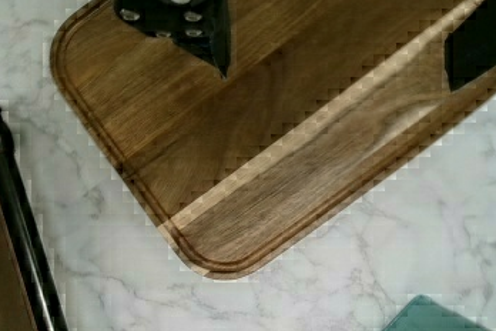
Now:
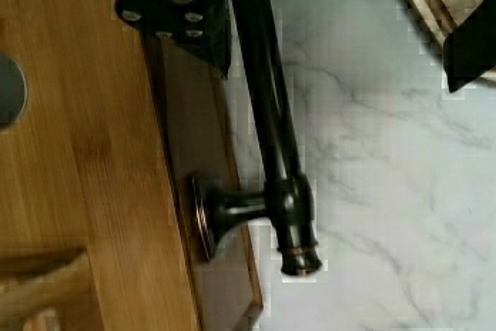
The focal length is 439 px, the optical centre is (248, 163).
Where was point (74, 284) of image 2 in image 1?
out of view
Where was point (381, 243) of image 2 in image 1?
out of view
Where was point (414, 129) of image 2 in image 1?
[178, 311]
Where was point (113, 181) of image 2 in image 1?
out of view
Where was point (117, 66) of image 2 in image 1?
out of view
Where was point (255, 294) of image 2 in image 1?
out of view
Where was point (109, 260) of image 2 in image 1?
out of view
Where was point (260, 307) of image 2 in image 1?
out of view
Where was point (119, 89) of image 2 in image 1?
out of view
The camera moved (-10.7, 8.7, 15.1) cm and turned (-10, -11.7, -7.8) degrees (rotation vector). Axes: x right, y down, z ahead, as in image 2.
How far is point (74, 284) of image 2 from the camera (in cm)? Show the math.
In image 1: out of view, so can't triangulate
Estimated depth ≈ 21.6 cm
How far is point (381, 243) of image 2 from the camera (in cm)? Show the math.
In image 1: out of view, so can't triangulate
Estimated depth ≈ 31.8 cm
